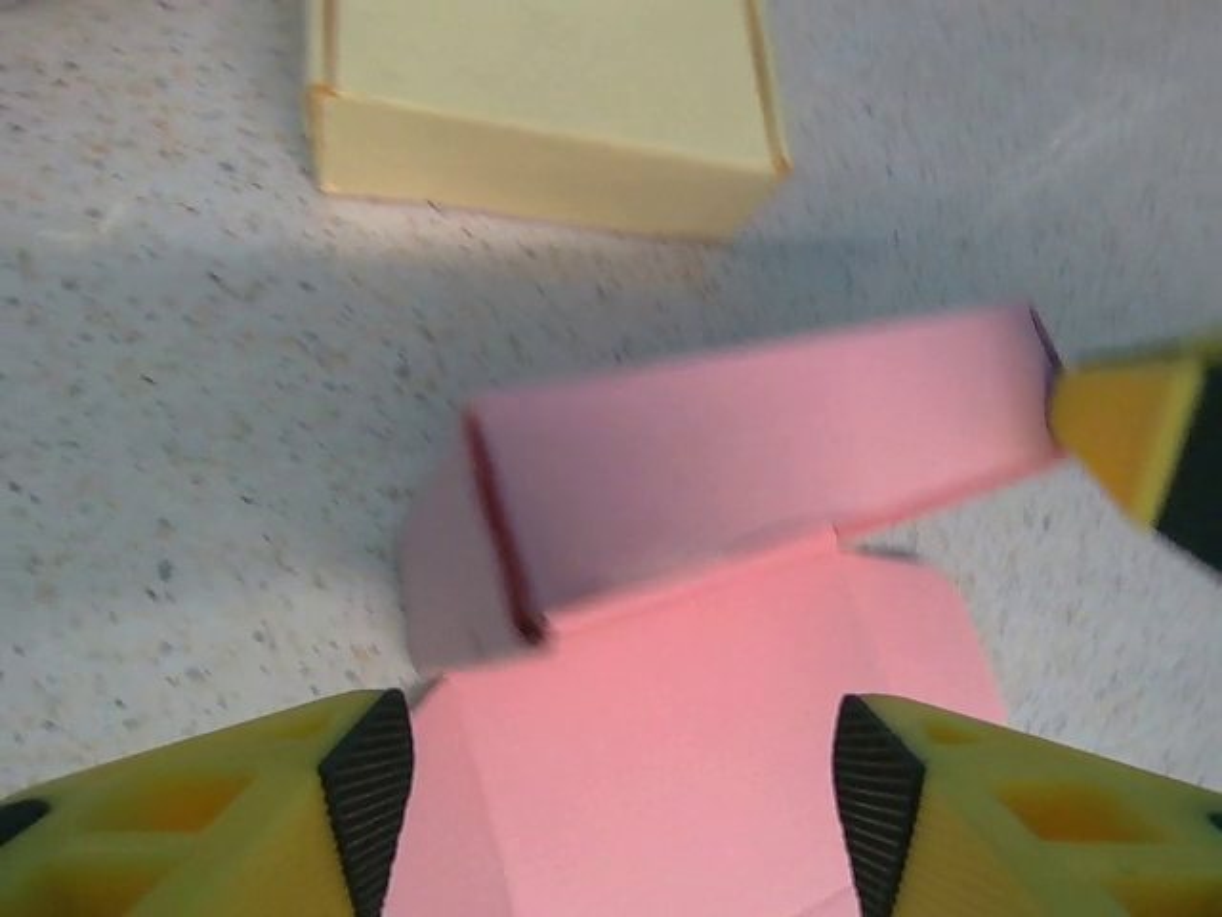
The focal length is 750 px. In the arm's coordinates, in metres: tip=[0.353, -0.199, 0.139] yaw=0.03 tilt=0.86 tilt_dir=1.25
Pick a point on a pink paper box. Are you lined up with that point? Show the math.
Pink paper box: pixel (680, 660)
Spot straight below the gripper: (456, 715)
Gap right in the picture ≈ 0.069 m
Gap up in the picture ≈ 0.017 m
Picture right, in the arm's axes = (cos(yaw), sin(yaw)) = (cos(0.03), sin(0.03)) = (1.000, 0.030)
Picture up, in the arm's axes = (-sin(yaw), cos(yaw)) = (-0.030, 1.000)
Move = gap right × picture right + gap up × picture up = 0.069 × (1.000, 0.030) + 0.017 × (-0.030, 1.000) = (0.068, 0.019) m
New position = tip + move = (0.353, -0.199) + (0.068, 0.019) = (0.421, -0.180) m
Distance to move = √(0.068² + 0.019²) = 0.071 m
Lined up (within 0.02 m)? 0.071 ≥ 0.02, so no
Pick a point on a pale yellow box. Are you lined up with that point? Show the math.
Pale yellow box: pixel (625, 115)
Spot straight below the gripper: (456, 715)
Gap right in the picture ≈ 0.032 m
Gap up in the picture ≈ 0.179 m
Picture right, in the arm's axes = (cos(yaw), sin(yaw)) = (cos(0.03), sin(0.03)) = (1.000, 0.030)
Picture up, in the arm's axes = (-sin(yaw), cos(yaw)) = (-0.030, 1.000)
Move = gap right × picture right + gap up × picture up = 0.032 × (1.000, 0.030) + 0.179 × (-0.030, 1.000) = (0.027, 0.180) m
New position = tip + move = (0.353, -0.199) + (0.027, 0.180) = (0.380, -0.019) m
Distance to move = √(0.027² + 0.180²) = 0.182 m
Lined up (within 0.02 m)? 0.182 ≥ 0.02, so no
